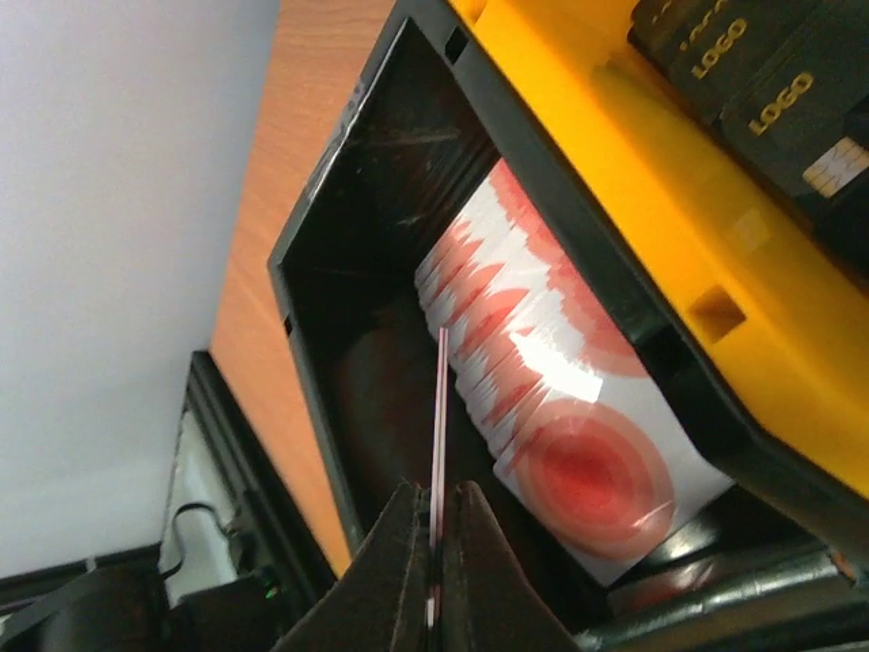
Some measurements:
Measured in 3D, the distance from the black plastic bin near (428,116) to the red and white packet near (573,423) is 11.0 cm.
